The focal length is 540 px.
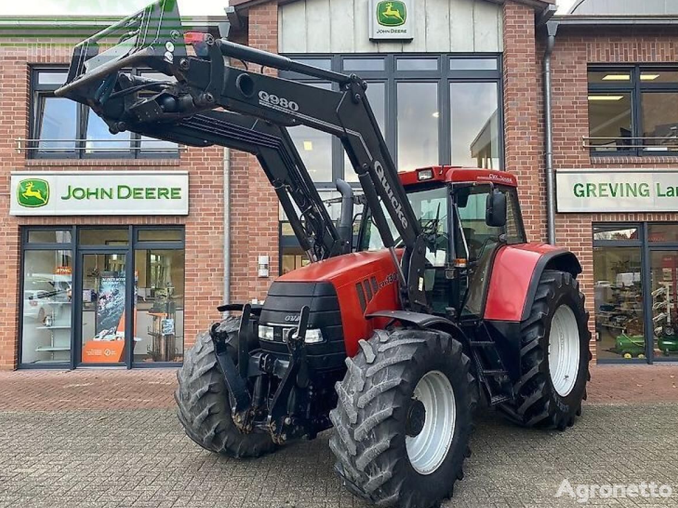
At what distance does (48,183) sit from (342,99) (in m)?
6.96

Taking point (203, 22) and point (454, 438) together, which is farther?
point (203, 22)

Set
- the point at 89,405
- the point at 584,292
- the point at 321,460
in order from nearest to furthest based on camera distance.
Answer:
the point at 321,460
the point at 89,405
the point at 584,292

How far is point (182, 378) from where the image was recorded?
4526mm

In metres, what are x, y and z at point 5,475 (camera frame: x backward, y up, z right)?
(-4.48, -1.84, -2.78)

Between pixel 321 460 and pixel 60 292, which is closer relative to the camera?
pixel 321 460

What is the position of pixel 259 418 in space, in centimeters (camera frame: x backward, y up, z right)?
(-405, -123, -59)

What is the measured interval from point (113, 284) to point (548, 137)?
7883mm

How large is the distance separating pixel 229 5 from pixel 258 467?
738 cm

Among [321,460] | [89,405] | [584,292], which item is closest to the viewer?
[321,460]

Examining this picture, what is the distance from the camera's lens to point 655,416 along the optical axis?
6.01 m

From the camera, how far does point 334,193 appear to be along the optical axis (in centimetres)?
819

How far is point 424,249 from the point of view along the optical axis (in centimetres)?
454

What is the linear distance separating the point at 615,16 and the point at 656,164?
102 inches

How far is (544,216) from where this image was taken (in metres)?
9.16

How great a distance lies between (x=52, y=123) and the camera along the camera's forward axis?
948 centimetres

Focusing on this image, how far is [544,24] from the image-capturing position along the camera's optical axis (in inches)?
358

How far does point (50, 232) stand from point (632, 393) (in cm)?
938

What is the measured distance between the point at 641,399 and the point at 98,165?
8.85 meters

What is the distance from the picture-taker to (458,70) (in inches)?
361

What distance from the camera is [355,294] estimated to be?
4123 millimetres

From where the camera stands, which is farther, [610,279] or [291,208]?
[610,279]

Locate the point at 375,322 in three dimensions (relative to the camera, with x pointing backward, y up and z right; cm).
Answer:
(-431, -55, 29)
